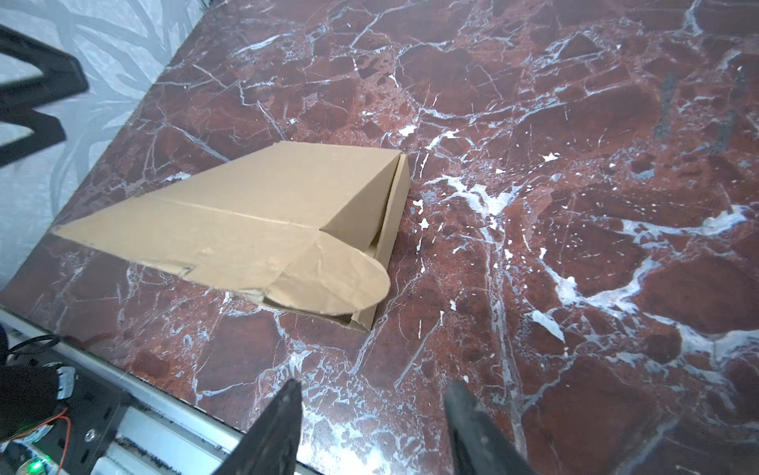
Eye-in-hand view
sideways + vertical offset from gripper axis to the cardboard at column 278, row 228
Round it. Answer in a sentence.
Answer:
Aligning the claw with the cardboard at column 278, row 228 in the tool frame takes 0.05 m left and 0.03 m up.
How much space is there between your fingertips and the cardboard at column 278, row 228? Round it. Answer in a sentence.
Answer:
From the end effector fingertips to the cardboard at column 278, row 228 it is 0.09 m.
